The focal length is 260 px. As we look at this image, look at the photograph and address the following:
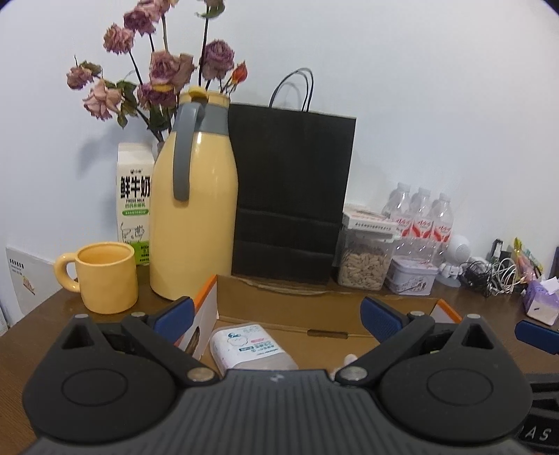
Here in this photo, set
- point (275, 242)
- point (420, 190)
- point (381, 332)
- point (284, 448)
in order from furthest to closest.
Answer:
point (420, 190) > point (275, 242) > point (381, 332) > point (284, 448)

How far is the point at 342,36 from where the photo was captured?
480 mm

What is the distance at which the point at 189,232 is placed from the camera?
1.120ft

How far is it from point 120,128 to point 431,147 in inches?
31.27

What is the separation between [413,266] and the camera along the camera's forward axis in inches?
19.24

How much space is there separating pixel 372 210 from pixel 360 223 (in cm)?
18.0

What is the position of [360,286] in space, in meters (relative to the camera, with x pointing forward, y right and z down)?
(0.500, 0.167, 0.105)

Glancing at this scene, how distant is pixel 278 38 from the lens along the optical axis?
0.487 m

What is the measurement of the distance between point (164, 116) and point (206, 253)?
0.945 ft

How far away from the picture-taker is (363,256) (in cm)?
48.5

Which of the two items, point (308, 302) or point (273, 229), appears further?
point (273, 229)

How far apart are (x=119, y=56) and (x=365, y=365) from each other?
31.77 inches

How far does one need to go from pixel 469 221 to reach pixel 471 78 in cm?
41.6

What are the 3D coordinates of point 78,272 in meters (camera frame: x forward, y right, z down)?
(0.278, -0.272, 0.052)

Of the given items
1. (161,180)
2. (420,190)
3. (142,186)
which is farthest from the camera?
(420,190)

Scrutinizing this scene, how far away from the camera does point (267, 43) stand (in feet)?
1.612

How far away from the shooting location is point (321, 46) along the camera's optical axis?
1.609 ft

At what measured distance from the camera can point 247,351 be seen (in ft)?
0.762

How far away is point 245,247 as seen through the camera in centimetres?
50.1

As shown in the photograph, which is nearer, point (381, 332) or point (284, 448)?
point (284, 448)

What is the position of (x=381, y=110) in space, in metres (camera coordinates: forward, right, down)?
(0.530, 0.243, -0.288)

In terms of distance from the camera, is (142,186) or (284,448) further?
(142,186)

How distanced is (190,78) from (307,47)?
0.301 m
